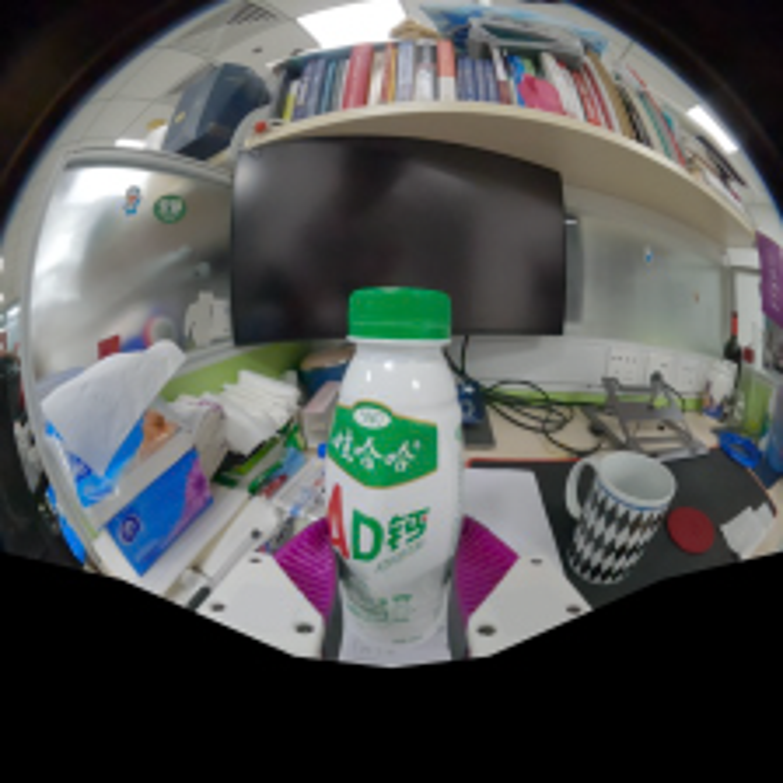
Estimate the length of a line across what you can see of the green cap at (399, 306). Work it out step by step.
Physical size ≈ 1.5 cm
Edge pixels: (398, 335), (400, 286)
Size in the image = √((400 − 398)² + (335 − 286)²) = 49 px
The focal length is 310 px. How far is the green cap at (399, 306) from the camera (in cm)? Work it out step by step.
Distance = focal length × physical size / size in the image = 310 × 1.5 / 49 = 9.5 cm
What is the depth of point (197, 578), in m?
0.176
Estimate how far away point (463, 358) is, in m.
0.534
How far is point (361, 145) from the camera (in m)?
0.347
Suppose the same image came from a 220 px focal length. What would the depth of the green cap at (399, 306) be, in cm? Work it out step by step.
Distance = focal length × physical size / size in the image = 220 × 1.5 / 49 = 6.7 cm
